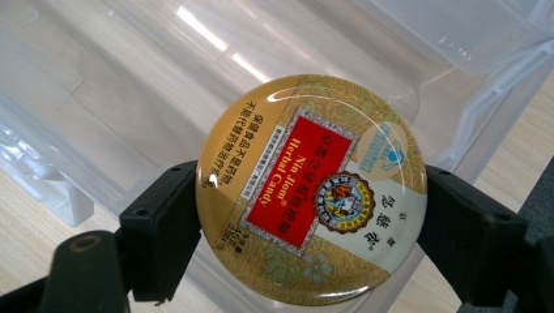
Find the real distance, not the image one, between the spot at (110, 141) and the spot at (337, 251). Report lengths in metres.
about 0.19 metres

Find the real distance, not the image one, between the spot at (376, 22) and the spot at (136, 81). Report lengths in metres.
about 0.19 metres

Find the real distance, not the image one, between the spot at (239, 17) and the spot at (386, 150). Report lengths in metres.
about 0.19 metres

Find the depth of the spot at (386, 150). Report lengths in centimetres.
about 8 centimetres

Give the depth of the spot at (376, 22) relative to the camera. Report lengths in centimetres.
about 23 centimetres

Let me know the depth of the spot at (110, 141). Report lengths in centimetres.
about 21 centimetres

